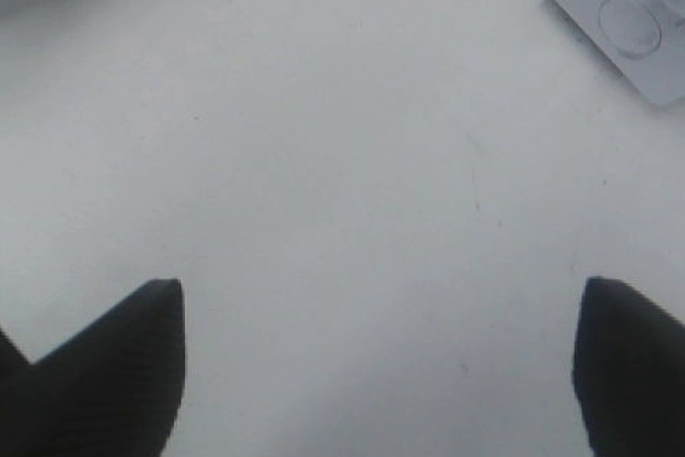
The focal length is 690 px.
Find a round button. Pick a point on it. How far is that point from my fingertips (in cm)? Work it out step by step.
Where the fingertips would meet: pixel (384, 329), depth ≈ 12.0 cm
Round button: pixel (627, 24), depth ≈ 35.8 cm
Forward = object depth - fingertip depth = 35.8 - 12.0 = 23.8 cm
Right of the fingertips ≈ 12.6 cm
Down from the fingertips ≈ -9.7 cm
Straight-line distance = √(forward² + right² + down²) = √(23.8² + 12.6² + (-9.7)²) = 28.6 cm
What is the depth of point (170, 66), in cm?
34.6
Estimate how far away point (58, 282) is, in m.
0.310
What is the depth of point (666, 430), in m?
0.091
